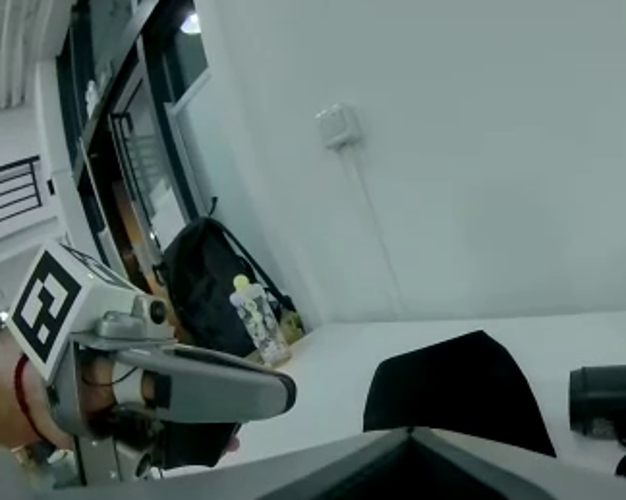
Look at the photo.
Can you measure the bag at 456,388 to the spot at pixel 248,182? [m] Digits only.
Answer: 0.841
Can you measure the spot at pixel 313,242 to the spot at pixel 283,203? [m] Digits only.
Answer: 0.155
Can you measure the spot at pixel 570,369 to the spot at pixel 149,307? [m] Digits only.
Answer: 0.477
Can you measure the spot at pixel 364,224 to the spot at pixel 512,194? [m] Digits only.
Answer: 0.377
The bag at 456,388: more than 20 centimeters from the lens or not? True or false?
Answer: true
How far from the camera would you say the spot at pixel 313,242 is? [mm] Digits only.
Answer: 898
